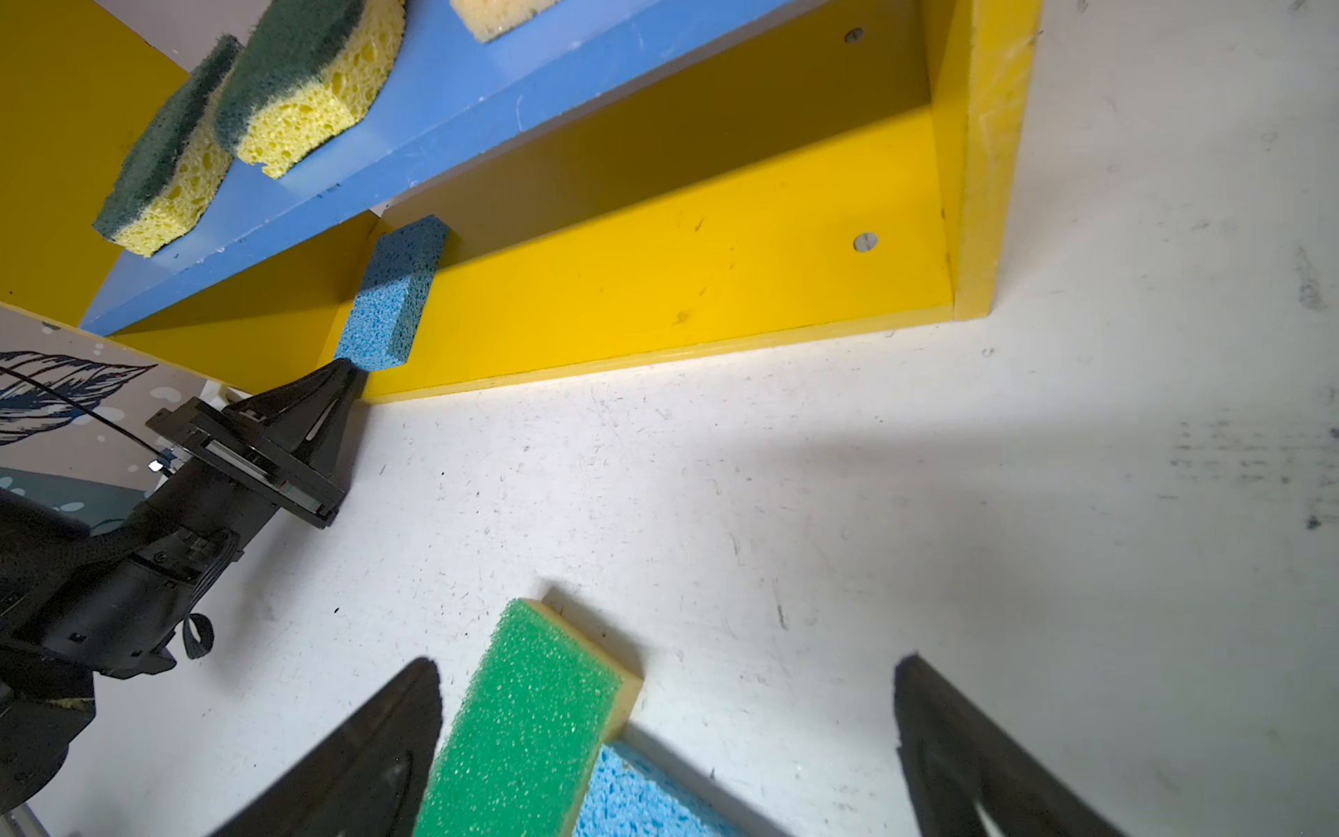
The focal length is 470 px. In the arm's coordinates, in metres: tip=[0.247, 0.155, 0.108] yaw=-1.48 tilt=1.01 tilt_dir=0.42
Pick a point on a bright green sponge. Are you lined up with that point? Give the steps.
Bright green sponge: at (551, 695)
Spot straight below the gripper: (788, 668)
Error right in the picture ≈ -0.094 m
Error up in the picture ≈ -0.009 m
Picture right, in the arm's axes = (cos(yaw), sin(yaw)) = (cos(-1.48), sin(-1.48)) = (0.091, -0.996)
Picture up, in the arm's axes = (-sin(yaw), cos(yaw)) = (0.996, 0.091)
Move = error right · picture right + error up · picture up = -0.094 · (0.091, -0.996) + (-0.009) · (0.996, 0.091) = (-0.018, 0.093) m
New position = tip + move = (0.247, 0.155) + (-0.018, 0.093) = (0.229, 0.248) m
Distance to move = √((-0.018)² + 0.093²) = 0.095 m
Lined up (within 0.02 m)? 0.095 ≥ 0.02, so no
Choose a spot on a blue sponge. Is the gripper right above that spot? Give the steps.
Blue sponge: at (379, 329)
Spot straight below the gripper: (788, 668)
Error right in the picture ≈ -0.278 m
Error up in the picture ≈ 0.214 m
Picture right, in the arm's axes = (cos(yaw), sin(yaw)) = (cos(-1.48), sin(-1.48)) = (0.091, -0.996)
Picture up, in the arm's axes = (-sin(yaw), cos(yaw)) = (0.996, 0.091)
Move = error right · picture right + error up · picture up = -0.278 · (0.091, -0.996) + 0.214 · (0.996, 0.091) = (0.188, 0.296) m
New position = tip + move = (0.247, 0.155) + (0.188, 0.296) = (0.435, 0.451) m
Distance to move = √(0.188² + 0.296²) = 0.351 m
Lined up (within 0.02 m)? 0.351 ≥ 0.02, so no
